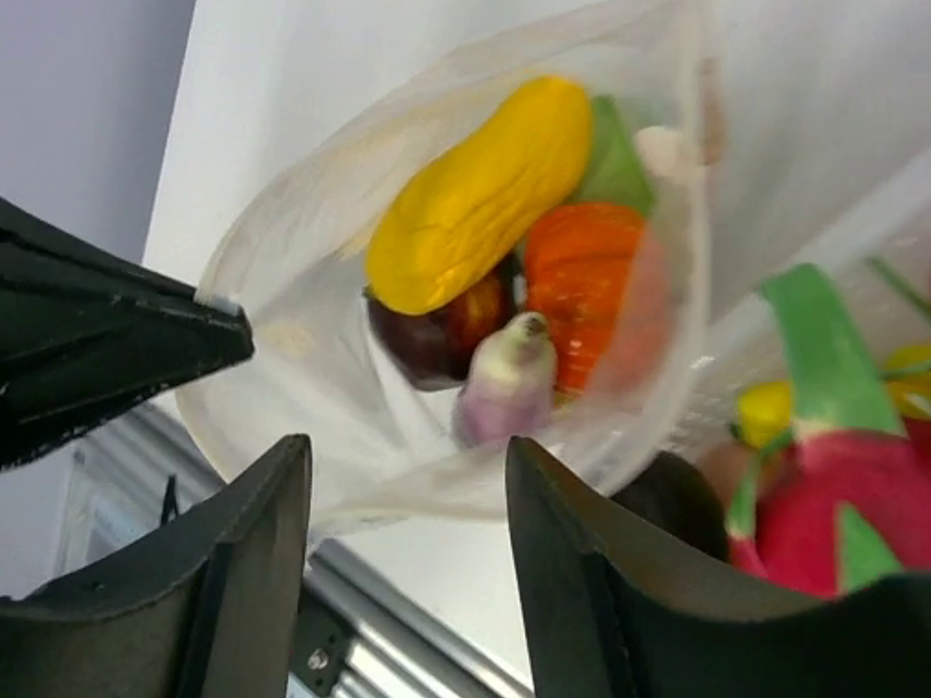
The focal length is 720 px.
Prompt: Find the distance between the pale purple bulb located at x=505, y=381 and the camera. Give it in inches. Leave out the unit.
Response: 10

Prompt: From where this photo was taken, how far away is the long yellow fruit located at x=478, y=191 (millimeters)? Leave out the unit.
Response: 289

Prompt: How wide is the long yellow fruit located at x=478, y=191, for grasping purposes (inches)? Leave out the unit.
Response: 2

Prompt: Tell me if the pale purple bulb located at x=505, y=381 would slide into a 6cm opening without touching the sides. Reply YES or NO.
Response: YES.

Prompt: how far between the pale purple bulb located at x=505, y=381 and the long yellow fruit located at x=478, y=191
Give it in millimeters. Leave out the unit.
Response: 83

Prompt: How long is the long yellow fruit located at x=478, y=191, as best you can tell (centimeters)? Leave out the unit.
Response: 12

